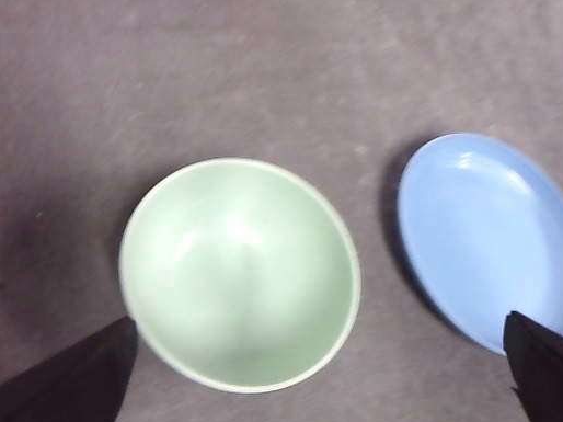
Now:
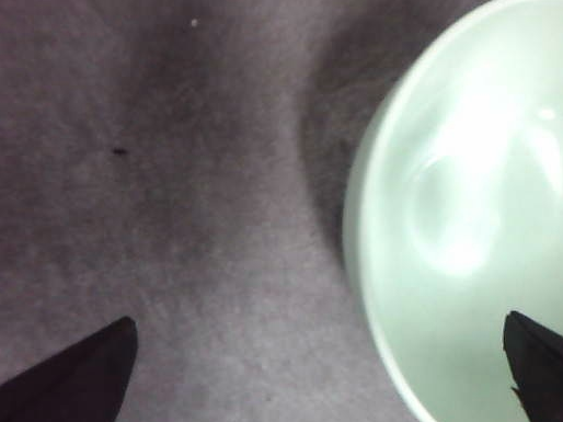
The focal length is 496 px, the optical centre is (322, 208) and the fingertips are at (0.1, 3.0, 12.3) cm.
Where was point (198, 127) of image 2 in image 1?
[46, 266]
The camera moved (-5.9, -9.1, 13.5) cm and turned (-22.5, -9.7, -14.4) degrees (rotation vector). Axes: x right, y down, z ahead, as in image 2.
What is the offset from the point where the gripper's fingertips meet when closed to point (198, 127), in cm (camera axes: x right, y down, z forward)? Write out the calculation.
Match in image 1: (46, 266)
Lens distortion: small
Corrected for the turn = (46, 266) rotated by (22.5, 9.7, 14.4) degrees = (154, 12)
Parallax in y = 12 - 127 = -115 px
Pixels from centre = 12 - 208 = -196 px
Depth = (focal length * move down - pixels from centre * move ahead) / parallax = (496 * (-9.1) - (-196) * 13.5) / (-115) = (-4513.6 - (-2646)) / (-115) = -1867.6 / (-115) = 16.2 cm
Right of the camera = (x - centre x) * depth / focal length = (198 - 322) * 16.2 / 496 = -4.0 cm
Down from the camera = (y - centre y) * depth / focal length = (127 - 208) * 16.2 / 496 = -2.6 cm
From the fingertips = (right, down, depth) - fingertips = (-4.0, -2.6, 16.2) - (0.1, 3.0, 12.3) = (-4.1, -5.6, 3.9) cm
Between the fingers? no
